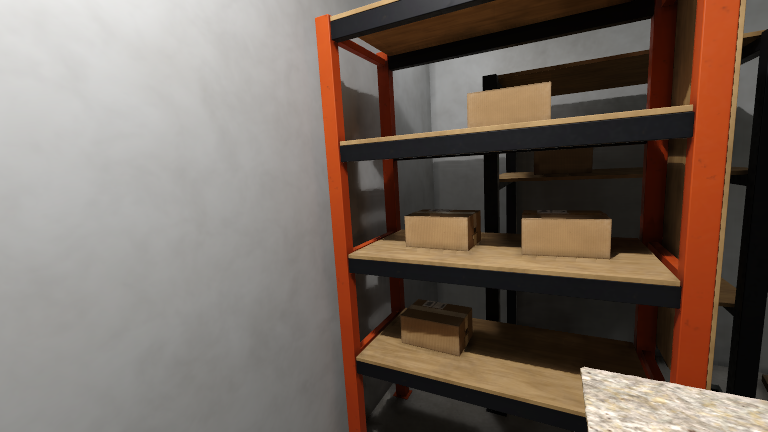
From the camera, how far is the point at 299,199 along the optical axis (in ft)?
4.698

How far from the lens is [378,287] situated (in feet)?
6.842

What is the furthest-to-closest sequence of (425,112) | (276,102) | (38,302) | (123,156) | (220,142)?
(425,112)
(276,102)
(220,142)
(123,156)
(38,302)

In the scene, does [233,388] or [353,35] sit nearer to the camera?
[233,388]

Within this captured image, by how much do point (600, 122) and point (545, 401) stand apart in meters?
0.986

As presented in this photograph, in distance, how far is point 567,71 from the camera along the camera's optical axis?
1688 mm

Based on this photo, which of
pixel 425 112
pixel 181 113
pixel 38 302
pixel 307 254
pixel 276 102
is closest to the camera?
pixel 38 302

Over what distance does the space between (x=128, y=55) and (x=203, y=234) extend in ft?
1.681

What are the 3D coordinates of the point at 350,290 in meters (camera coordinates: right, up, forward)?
(-0.154, -0.343, 1.542)

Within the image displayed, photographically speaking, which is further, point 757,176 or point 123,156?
point 757,176

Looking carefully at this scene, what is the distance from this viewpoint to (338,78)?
4.703 ft

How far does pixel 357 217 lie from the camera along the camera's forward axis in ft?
6.078

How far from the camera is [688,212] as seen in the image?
0.947 meters

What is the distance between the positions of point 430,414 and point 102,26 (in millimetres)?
2232

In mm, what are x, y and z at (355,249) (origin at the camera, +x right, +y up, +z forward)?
(-137, -161, 1609)

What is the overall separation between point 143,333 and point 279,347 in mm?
542

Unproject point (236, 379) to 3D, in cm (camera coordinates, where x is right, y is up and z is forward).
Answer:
(-51.1, -56.7, 116.1)

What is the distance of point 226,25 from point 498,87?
4.235 feet

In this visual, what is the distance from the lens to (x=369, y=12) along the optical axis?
50.78 inches

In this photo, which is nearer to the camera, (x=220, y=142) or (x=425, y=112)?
(x=220, y=142)

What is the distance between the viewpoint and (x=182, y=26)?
3.203ft

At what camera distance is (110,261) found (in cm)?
82.7

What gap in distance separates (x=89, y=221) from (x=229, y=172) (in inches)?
16.15
